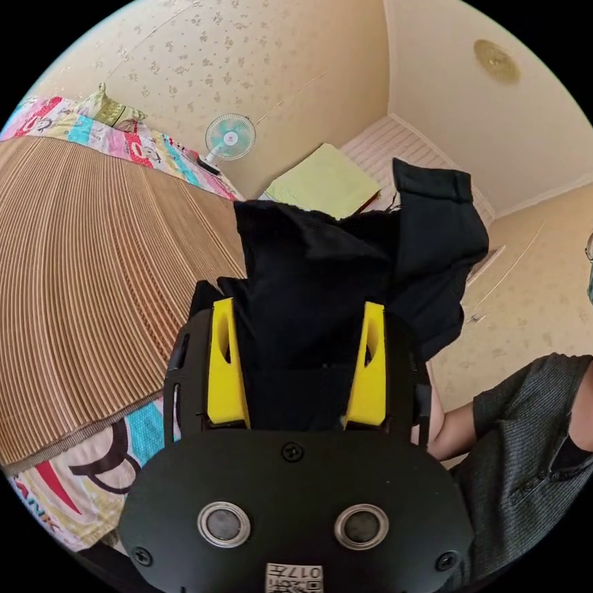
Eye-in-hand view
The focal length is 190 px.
Question: What is the depth value of the spot at (271, 142), in m? No need to be exact. Reply in plain English.
Answer: 2.0 m or so.

Question: Is the yellow-green panel at (322, 182) more in the foreground than the spot at (178, 301)?
Answer: no

Question: Which is farther from the spot the photo was taken from, the spot at (191, 280) or the spot at (145, 328)? Reply in plain English.
Answer: The spot at (191, 280) sits farther back.

Question: Estimate the distance from the camera to the spot at (264, 159). (Unit: m) No need to be exact. Reply in plain English.
Answer: Its depth is about 2.2 m.

Question: Estimate depth: the spot at (166, 335). (Unit: m) No need to be exact. Reply in plain English.
Answer: 0.4 m or so.

Question: Guess how far the spot at (308, 185) is from the lens. (Unit: m) No need to be exact. Reply in plain English.
Answer: The camera is 2.6 m from the spot at (308, 185).

